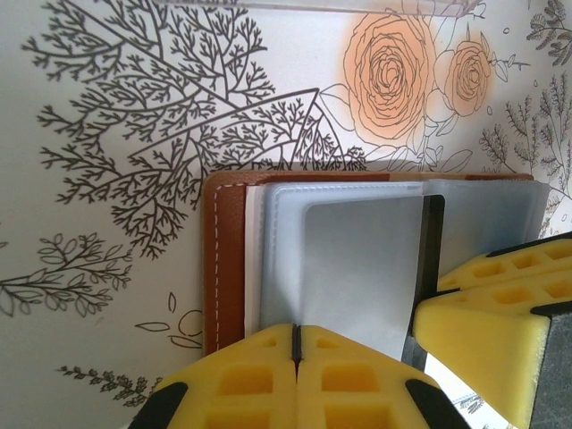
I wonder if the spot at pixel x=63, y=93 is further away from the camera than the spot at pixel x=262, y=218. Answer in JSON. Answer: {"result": false}
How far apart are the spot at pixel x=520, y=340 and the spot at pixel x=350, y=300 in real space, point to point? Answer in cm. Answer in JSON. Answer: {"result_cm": 4.6}
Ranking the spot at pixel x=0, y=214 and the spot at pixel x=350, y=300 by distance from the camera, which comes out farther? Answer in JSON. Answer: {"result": "spot at pixel x=350, y=300"}
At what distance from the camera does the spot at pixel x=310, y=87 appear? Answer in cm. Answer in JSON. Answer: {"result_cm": 9.0}
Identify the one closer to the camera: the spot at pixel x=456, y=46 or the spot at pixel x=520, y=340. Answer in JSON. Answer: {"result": "spot at pixel x=520, y=340"}
